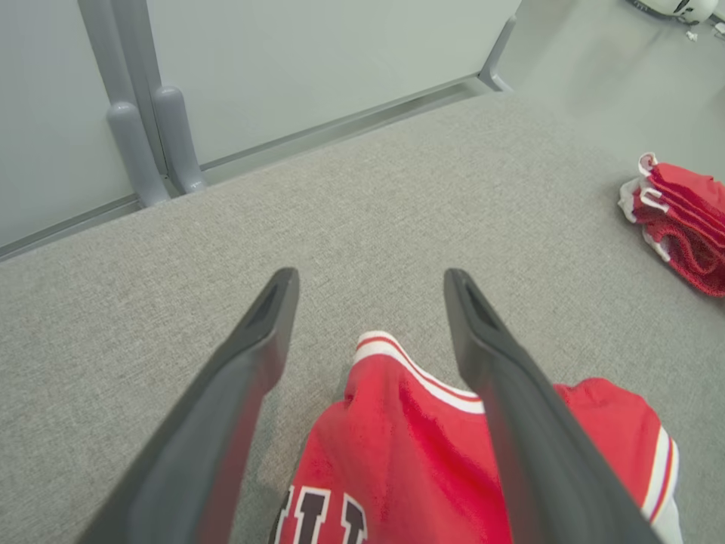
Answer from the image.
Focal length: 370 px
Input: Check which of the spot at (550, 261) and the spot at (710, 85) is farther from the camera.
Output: spot at (710, 85)
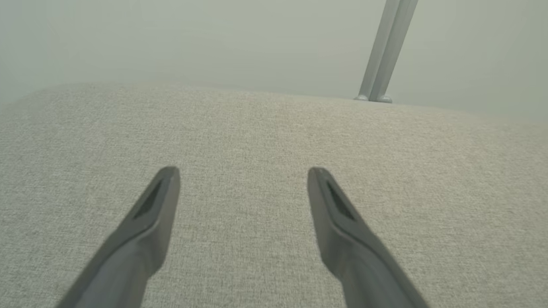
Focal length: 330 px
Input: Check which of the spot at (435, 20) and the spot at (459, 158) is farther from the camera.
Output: spot at (435, 20)
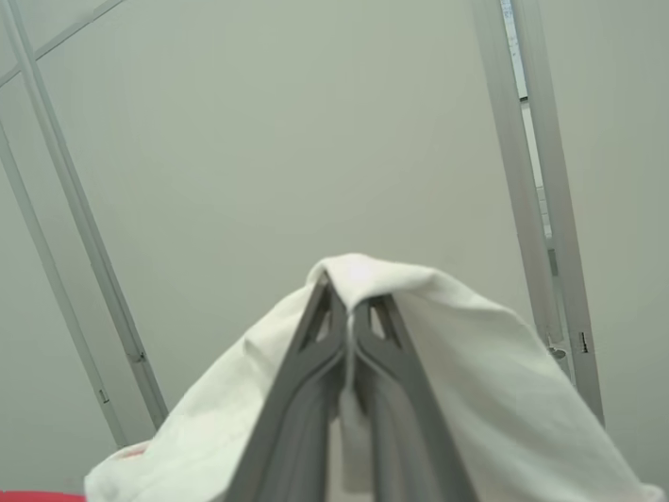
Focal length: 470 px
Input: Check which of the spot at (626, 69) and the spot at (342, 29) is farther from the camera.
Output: spot at (342, 29)
